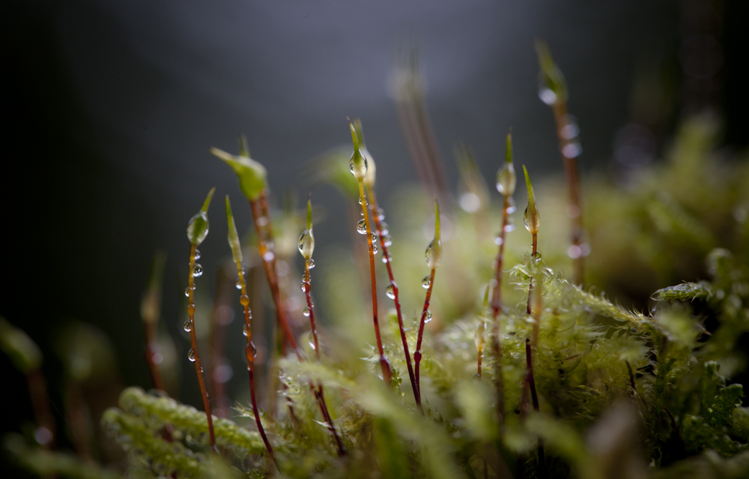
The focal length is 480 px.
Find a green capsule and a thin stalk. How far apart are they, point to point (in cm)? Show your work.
Green capsule: pixel (435, 243), depth ≈ 2.4 cm
Thin stalk: pixel (498, 308), depth ≈ 2.4 cm
Difference across the image ≈ 0.4 cm
Depth difference = 2.4 - 2.4 = 0.0 cm
Total distance = √(difference across the image² + depth difference²) = √(0.4² + 0.0²) = 0.4 cm
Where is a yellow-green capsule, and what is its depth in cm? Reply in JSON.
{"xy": [531, 208], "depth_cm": 2.4}
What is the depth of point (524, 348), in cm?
2.4
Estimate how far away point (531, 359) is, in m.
0.023
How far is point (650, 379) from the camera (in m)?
0.024
